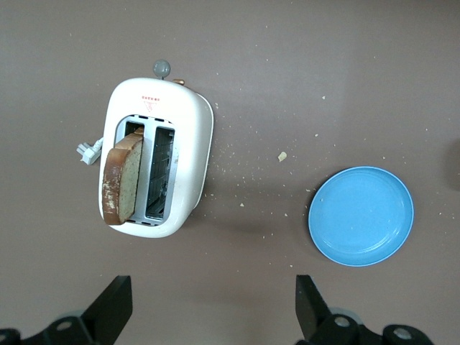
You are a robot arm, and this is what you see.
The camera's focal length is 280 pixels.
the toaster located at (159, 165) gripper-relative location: 103 mm to the left / 54 mm up / 271 mm forward
